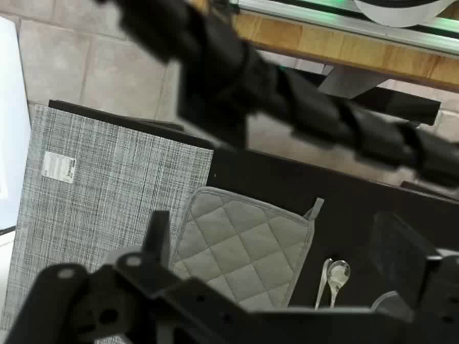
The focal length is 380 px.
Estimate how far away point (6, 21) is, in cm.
160.3
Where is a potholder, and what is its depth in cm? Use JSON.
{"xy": [247, 246], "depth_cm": 61.9}
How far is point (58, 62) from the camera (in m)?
1.647
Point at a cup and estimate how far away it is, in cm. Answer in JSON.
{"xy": [393, 305], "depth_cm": 58.3}
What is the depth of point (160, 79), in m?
1.557
